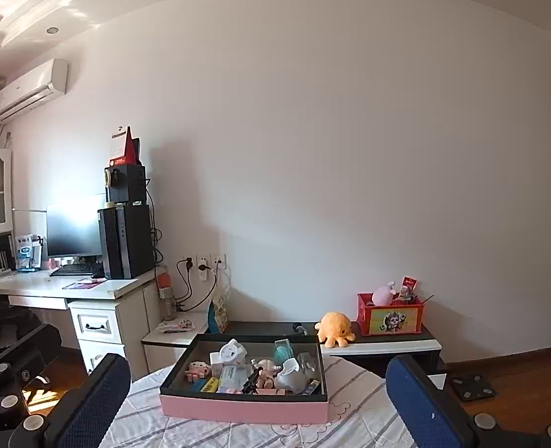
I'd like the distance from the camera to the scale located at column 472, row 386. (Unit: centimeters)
135.9 cm
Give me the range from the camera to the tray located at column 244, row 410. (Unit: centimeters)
41.5 cm
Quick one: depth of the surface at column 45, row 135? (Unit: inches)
69.4 in
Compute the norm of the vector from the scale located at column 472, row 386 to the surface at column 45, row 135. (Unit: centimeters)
335.8 cm
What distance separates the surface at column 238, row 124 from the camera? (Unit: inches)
64.8 in
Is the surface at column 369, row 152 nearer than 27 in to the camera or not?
no
